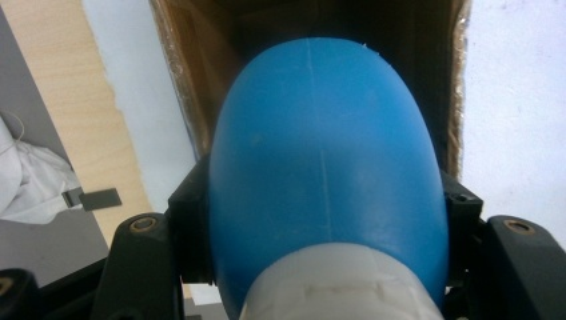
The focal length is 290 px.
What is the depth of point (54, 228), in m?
1.111
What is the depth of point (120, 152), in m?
0.302
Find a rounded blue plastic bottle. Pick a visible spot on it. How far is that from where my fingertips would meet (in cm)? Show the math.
Where the fingertips would meet: at (308, 179), depth ~ 11.4 cm
Rounded blue plastic bottle: at (325, 176), depth ~ 6.7 cm
Ahead = object depth - fingertip depth = 6.7 - 11.4 = -4.7 cm
Right of the fingertips ~ 0.0 cm
Down from the fingertips ~ -0.4 cm
Straight-line distance = sqrt(ahead**2 + right**2 + down**2) = sqrt((-4.7)**2 + 0.0**2 + (-0.4)**2) = 4.7 cm
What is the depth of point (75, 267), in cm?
116.5
